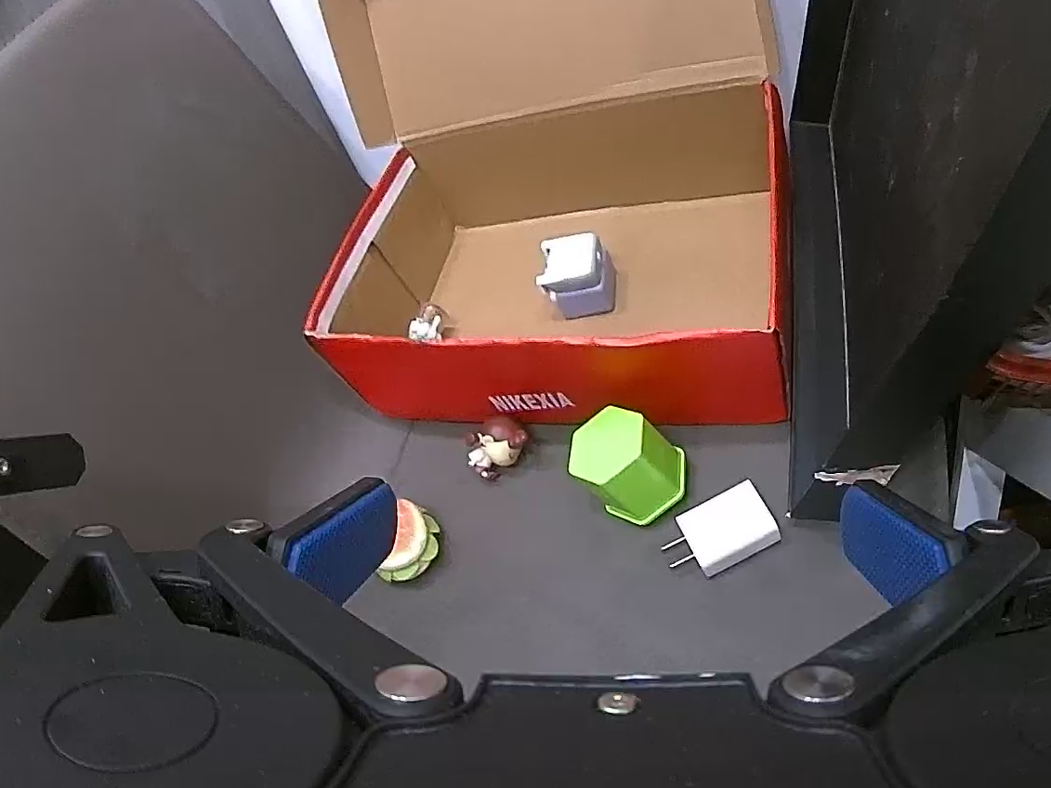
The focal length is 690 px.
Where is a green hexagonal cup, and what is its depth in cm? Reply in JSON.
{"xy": [624, 460], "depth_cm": 34.7}
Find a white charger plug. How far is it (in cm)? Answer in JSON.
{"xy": [723, 531], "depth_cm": 33.9}
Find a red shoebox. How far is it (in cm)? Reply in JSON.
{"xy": [542, 3], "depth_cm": 44.0}
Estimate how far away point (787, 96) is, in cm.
51.6
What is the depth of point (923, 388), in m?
0.228
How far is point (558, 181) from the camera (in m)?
0.530
